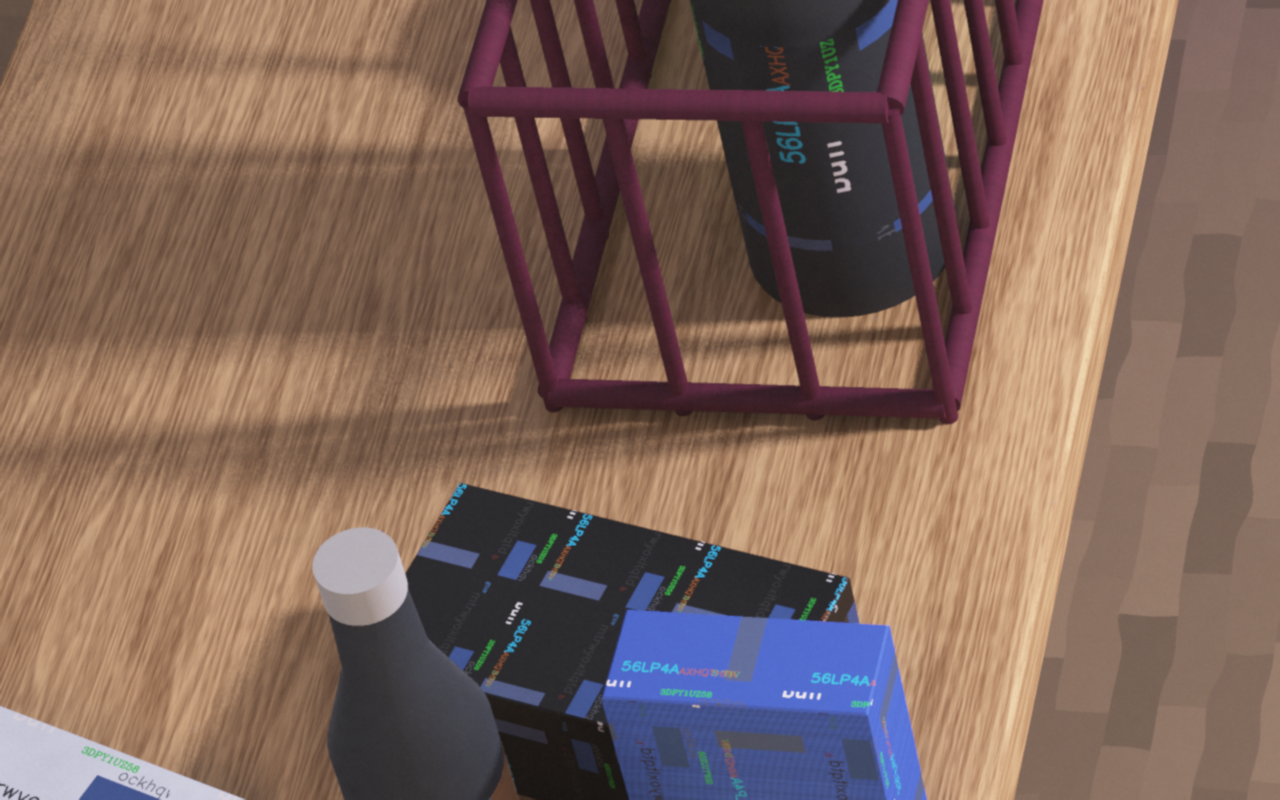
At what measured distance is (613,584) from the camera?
2.08 meters

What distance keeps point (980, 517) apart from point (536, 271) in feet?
0.80

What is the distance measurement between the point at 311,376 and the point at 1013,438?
0.984ft

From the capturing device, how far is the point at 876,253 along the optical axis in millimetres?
2215

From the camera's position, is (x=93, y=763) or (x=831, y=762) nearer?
(x=831, y=762)

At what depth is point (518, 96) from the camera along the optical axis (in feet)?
6.88

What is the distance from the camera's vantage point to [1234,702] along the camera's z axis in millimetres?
2863

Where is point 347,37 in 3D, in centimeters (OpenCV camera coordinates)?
(-12.9, -15.9, 240.5)

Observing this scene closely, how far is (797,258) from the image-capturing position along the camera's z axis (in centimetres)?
222.0

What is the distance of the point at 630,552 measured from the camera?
209.1 centimetres

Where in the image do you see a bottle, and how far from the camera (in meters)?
(400, 688), 1.910 meters

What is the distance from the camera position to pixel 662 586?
2076 millimetres

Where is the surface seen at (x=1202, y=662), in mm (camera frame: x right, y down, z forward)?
(296, 138, 2885)

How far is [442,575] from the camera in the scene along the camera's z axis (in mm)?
2099

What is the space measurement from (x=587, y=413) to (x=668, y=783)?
0.31m

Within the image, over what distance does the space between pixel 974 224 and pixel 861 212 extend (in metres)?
0.07

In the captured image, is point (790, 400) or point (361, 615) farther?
point (790, 400)

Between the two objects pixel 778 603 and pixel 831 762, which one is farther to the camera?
pixel 778 603
